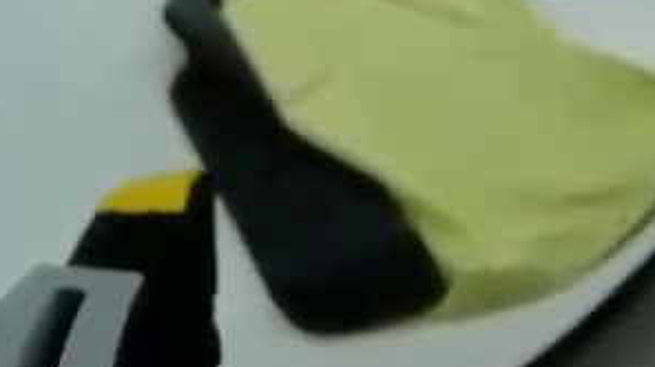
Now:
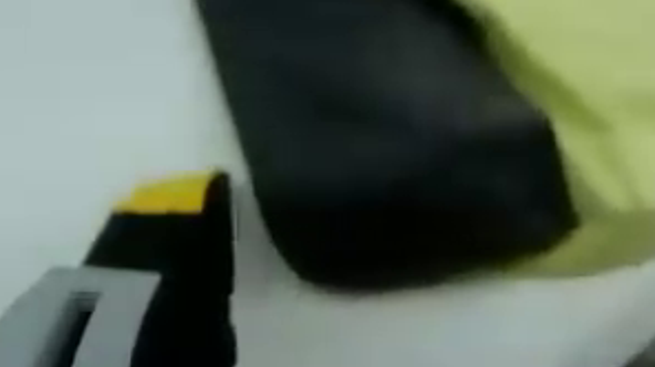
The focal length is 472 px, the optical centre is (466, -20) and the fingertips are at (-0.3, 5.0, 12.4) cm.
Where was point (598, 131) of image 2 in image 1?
[459, 234]
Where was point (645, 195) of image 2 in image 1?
[496, 266]
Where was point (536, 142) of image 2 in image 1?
[412, 247]
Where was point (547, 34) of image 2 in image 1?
[430, 181]
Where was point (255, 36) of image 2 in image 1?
[254, 211]
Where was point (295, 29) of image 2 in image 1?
[275, 205]
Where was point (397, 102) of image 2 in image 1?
[337, 232]
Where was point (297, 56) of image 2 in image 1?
[279, 219]
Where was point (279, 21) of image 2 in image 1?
[265, 202]
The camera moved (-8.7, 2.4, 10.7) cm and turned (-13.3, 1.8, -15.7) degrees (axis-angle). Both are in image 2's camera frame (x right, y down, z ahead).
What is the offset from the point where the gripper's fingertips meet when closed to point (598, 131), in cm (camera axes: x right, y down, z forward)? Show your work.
In image 1: (459, 234)
Lens distortion: too large to triangulate
Estimated depth ≈ 15.2 cm
Right of the camera ≈ 4.5 cm
Down from the camera ≈ 5.2 cm
From the fingertips = (right, down, depth) − fingertips = (4.5, 5.2, 15.2) − (-0.3, 5.0, 12.4) = (4.8, 0.2, 2.8) cm
Would closing now pinch that exact spot? no
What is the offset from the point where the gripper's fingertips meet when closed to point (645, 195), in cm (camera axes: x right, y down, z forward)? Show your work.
In image 1: (496, 266)
Lens distortion: too large to triangulate
Estimated depth ≈ 14.1 cm
Right of the camera ≈ 6.1 cm
Down from the camera ≈ 7.4 cm
From the fingertips = (right, down, depth) − fingertips = (6.1, 7.4, 14.1) − (-0.3, 5.0, 12.4) = (6.4, 2.4, 1.7) cm
Would closing now pinch that exact spot? no
